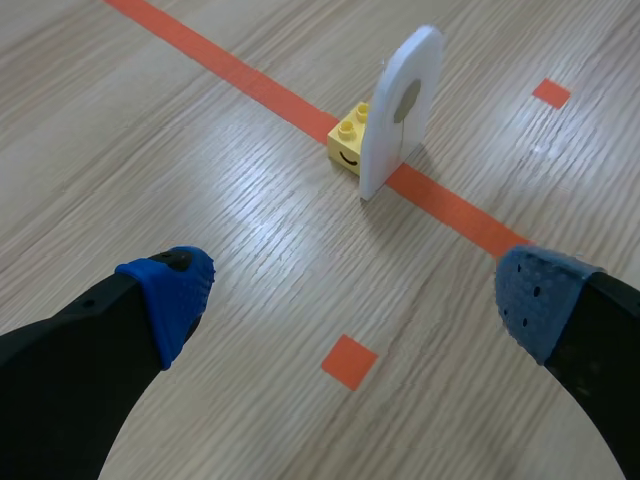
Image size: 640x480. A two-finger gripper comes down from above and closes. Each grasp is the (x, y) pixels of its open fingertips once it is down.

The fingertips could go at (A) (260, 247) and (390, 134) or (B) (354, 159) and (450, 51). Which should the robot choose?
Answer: B

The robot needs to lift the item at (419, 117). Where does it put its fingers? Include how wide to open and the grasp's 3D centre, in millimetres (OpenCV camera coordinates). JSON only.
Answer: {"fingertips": [[348, 152], [453, 55]], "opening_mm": 73, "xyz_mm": [36, -64, 173]}

